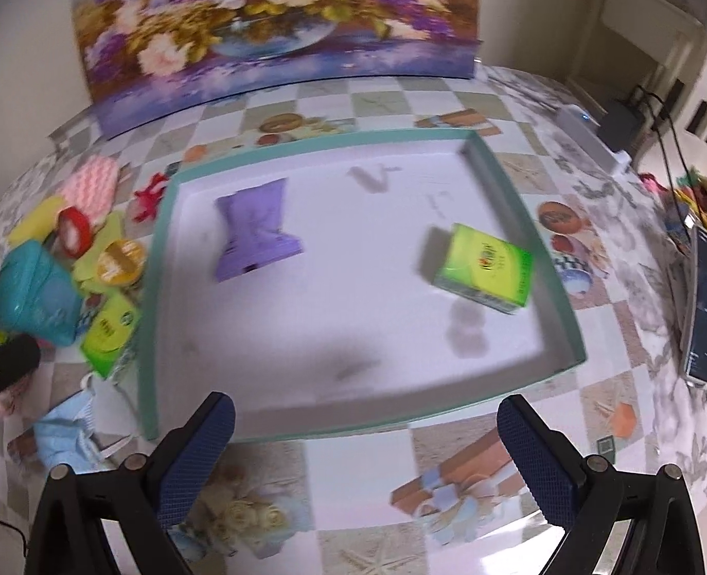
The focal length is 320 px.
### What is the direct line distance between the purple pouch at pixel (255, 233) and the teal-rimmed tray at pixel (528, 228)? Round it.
8 inches

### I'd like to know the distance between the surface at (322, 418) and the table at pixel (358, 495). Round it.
2 inches

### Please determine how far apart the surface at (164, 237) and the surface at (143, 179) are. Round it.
6 inches

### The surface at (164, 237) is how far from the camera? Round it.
9 inches

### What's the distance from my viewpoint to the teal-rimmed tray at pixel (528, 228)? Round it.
9 inches

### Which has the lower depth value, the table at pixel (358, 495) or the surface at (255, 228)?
the table at pixel (358, 495)

